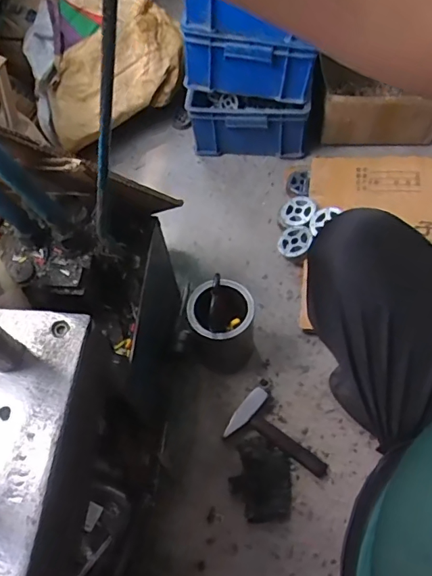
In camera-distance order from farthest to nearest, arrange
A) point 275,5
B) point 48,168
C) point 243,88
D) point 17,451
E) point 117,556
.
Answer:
1. point 243,88
2. point 117,556
3. point 48,168
4. point 17,451
5. point 275,5

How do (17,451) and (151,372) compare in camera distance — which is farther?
(151,372)

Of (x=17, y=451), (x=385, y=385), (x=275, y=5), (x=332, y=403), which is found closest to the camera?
(x=275, y=5)

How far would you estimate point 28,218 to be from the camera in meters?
0.674

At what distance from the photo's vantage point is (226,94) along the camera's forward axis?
3.904 feet

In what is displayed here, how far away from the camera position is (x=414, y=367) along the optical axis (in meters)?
0.537

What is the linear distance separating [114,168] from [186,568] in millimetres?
926

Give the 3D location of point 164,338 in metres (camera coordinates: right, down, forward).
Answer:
(-0.101, 0.103, 0.952)

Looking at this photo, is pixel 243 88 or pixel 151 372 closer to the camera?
pixel 151 372

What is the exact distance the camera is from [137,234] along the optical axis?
0.832 meters

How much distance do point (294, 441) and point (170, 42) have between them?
105.0 centimetres

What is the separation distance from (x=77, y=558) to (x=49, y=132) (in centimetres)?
100.7

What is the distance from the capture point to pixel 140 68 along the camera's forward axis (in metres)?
1.262

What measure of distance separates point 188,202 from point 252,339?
407 mm

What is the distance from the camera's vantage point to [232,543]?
2.642 feet

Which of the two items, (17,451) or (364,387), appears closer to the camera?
(17,451)

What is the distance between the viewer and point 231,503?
0.832 metres

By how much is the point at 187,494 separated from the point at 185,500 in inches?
0.42

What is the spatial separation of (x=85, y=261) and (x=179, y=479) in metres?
0.434

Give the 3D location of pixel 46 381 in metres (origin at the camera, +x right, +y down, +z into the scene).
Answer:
(-0.181, 0.102, 0.512)

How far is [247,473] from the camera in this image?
0.855m

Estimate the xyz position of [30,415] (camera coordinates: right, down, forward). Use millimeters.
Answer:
(-191, 133, 495)

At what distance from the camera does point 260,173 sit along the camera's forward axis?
1.253m
